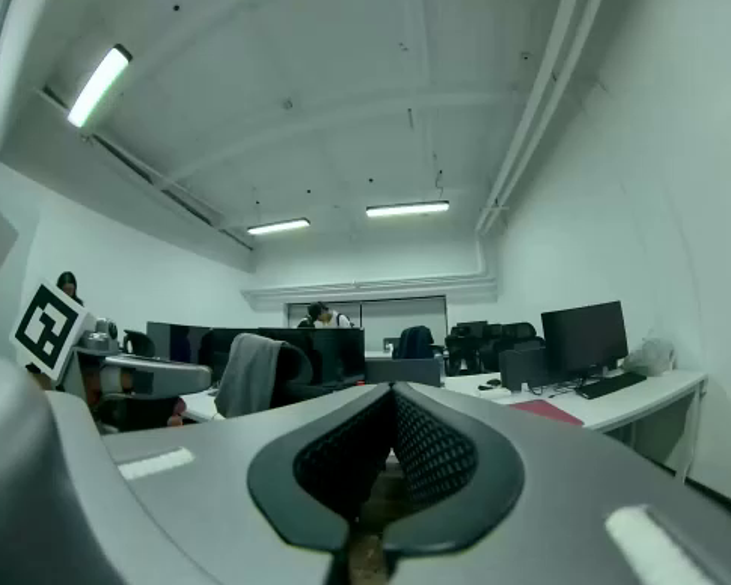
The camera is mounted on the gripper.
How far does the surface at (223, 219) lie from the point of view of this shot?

From the lens, the surface at (223, 219) is about 4.2 m away.

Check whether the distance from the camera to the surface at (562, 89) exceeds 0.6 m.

Yes

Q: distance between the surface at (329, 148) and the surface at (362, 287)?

The distance separating the surface at (329, 148) and the surface at (362, 287) is roughly 2.4 m.

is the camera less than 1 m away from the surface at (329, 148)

No

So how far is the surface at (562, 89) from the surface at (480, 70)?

As the crow flies, the surface at (562, 89) to the surface at (480, 70) is 0.9 m.

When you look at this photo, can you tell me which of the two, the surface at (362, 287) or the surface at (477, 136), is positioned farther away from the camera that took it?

Of the surface at (362, 287) and the surface at (477, 136), the more remote from the camera is the surface at (362, 287).

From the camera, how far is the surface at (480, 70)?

By my estimate, the surface at (480, 70) is 1.4 m from the camera.

